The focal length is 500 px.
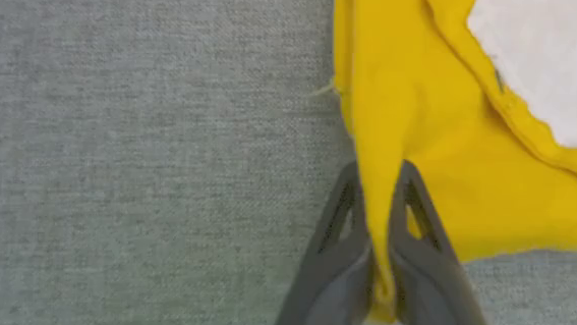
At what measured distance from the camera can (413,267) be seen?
77 millimetres

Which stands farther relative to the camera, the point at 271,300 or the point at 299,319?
the point at 271,300

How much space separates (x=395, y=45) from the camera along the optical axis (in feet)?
0.40

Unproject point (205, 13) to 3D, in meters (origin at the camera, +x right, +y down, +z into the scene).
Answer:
(-0.021, -0.039, 0.132)

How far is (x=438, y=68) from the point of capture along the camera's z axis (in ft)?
0.40

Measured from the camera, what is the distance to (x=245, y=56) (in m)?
0.13

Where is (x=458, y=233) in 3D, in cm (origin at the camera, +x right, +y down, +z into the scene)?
(4.0, 1.7, 11.3)

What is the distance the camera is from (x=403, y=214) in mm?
89

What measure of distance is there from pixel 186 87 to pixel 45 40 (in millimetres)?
37

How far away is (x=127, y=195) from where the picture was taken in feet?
0.41

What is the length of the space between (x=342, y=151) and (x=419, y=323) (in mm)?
61

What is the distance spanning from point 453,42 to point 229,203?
2.76 inches

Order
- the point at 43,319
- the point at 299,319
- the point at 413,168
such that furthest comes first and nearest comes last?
the point at 43,319
the point at 413,168
the point at 299,319

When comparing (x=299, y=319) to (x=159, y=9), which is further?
(x=159, y=9)

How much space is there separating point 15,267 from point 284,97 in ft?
0.24

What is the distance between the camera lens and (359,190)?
9.7 cm

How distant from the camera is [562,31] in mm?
126

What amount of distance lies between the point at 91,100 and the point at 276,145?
0.05m

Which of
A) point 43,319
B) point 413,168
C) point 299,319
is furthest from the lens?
point 43,319

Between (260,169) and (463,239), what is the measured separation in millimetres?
52

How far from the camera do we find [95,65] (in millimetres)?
130

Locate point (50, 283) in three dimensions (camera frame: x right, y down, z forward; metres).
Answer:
(-0.054, 0.027, 0.122)

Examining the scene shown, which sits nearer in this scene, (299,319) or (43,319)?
(299,319)
